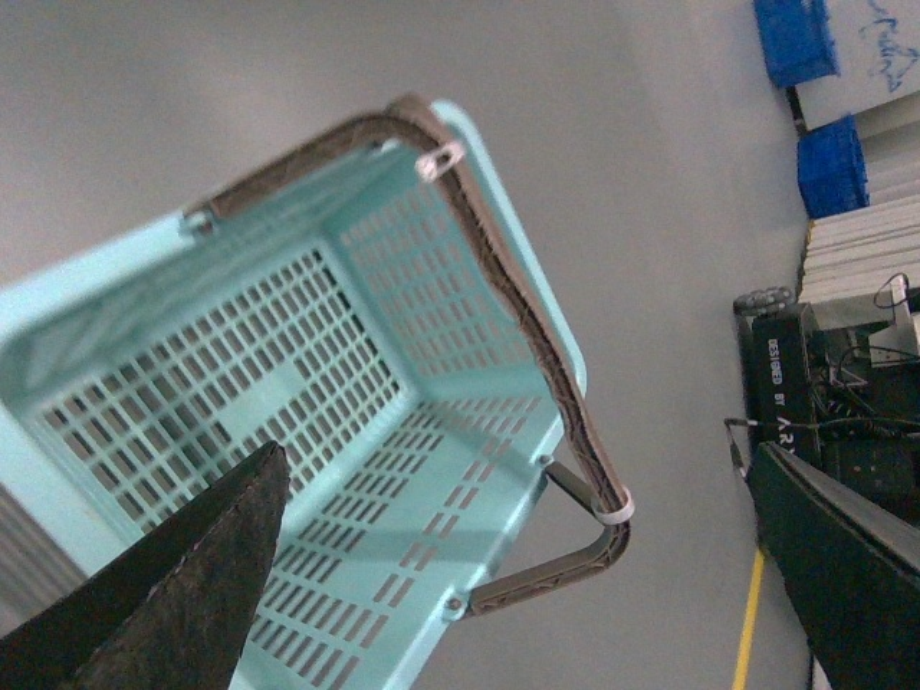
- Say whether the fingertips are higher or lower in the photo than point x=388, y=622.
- higher
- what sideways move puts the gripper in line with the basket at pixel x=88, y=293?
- 168 mm left
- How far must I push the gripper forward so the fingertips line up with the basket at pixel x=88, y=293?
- 144 mm
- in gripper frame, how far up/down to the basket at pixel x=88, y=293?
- 33 mm down
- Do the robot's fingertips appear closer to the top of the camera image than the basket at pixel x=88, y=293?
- no
